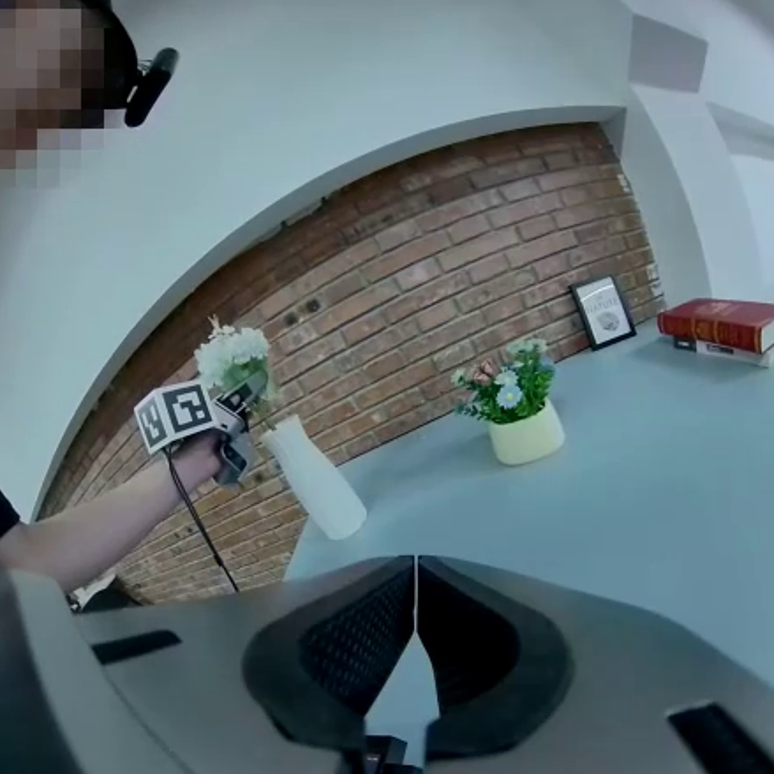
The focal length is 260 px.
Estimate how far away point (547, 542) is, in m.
0.297
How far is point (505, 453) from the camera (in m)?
0.443
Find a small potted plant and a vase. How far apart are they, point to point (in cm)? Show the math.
Small potted plant: at (512, 401), depth ≈ 36.4 cm
Vase: at (320, 485), depth ≈ 46.1 cm
Gap in the image plane ≈ 34.3 cm
Depth gap = 46.1 − 36.4 = 9.7 cm
Total distance = √(gap in the image plane² + depth gap²) = √(34.3² + 9.7²) = 35.6 cm
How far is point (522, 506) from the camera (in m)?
0.366
